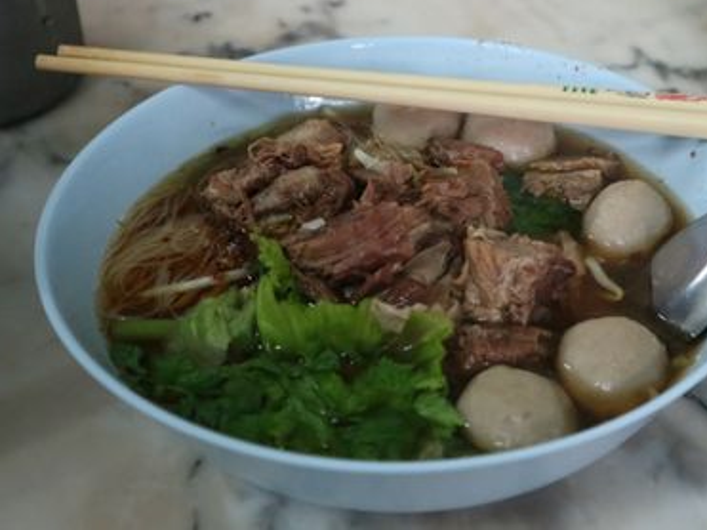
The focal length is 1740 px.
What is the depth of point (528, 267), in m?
0.454
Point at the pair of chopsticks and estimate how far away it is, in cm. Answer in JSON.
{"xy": [500, 98], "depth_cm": 48.4}
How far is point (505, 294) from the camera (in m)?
0.451
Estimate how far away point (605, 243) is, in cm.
48.1
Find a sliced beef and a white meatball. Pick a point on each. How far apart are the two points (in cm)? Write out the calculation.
Sliced beef: at (364, 246), depth ≈ 46.0 cm
White meatball: at (515, 408), depth ≈ 42.0 cm
Offset in the image plane ≈ 5.4 cm
Depth offset = 46.0 − 42.0 = 4.0 cm
Total distance = √(offset in the image plane² + depth offset²) = √(5.4² + 4.0²) = 6.7 cm
